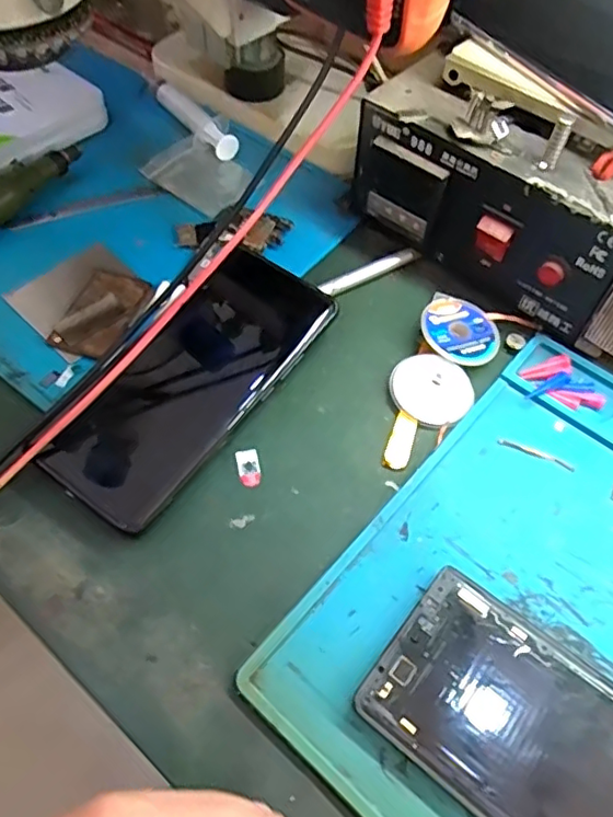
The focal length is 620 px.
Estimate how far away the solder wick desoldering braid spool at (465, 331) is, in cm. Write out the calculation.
Opposite edges: (420, 331), (498, 331)
Real size ≈ 4.4 cm
Size in pixels = 498 - 420 = 78 px
Depth = focal length * real size / size in pixels = 620 * 4.4 / 78 = 35.0 cm
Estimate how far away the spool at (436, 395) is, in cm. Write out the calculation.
Opposite edges: (389, 390), (474, 391)
Real size ≈ 4.5 cm
Size in pixels = sqrt((474 - 389)^2 + (391 - 390)^2) = 85 px
Depth = focal length * real size / size in pixels = 620 * 4.5 / 85 = 32.8 cm
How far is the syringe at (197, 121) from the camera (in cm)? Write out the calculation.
Opposite edges: (159, 83), (235, 156)
Real size ≈ 7.6 cm
Size in pixels = sqrt((235 - 159)^2 + (156 - 83)^2) = 105 px
Depth = focal length * real size / size in pixels = 620 * 7.6 / 105 = 44.9 cm
